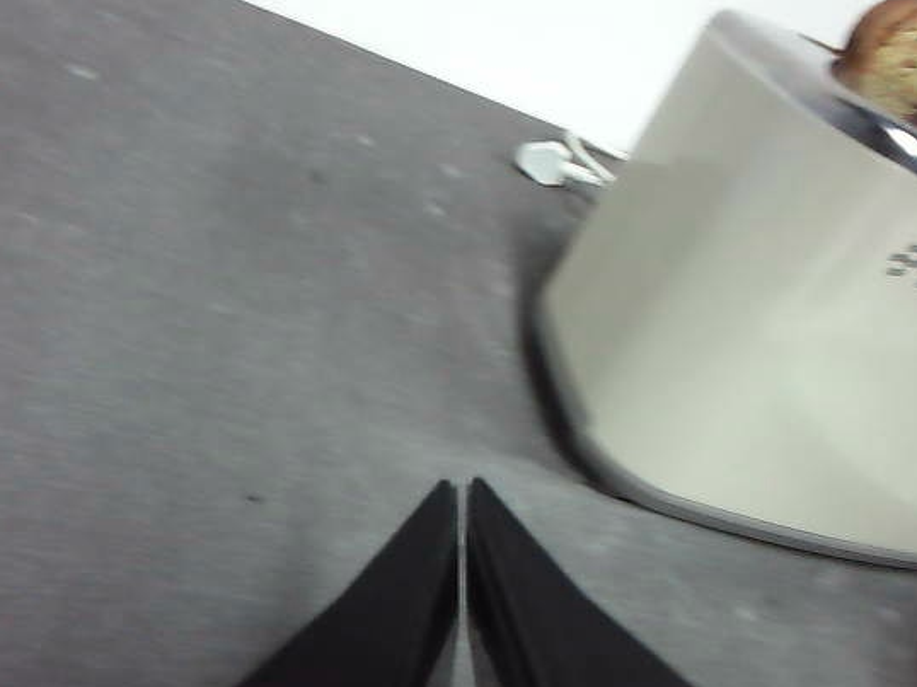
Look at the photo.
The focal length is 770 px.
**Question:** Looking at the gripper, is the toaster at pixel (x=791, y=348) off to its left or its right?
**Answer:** right

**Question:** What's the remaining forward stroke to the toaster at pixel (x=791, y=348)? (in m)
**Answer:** 0.150

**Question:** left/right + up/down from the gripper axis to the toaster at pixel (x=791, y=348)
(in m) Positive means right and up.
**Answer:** 0.116, -0.037

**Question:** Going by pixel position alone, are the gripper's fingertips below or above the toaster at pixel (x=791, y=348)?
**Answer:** below

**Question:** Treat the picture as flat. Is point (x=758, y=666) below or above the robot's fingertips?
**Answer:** below

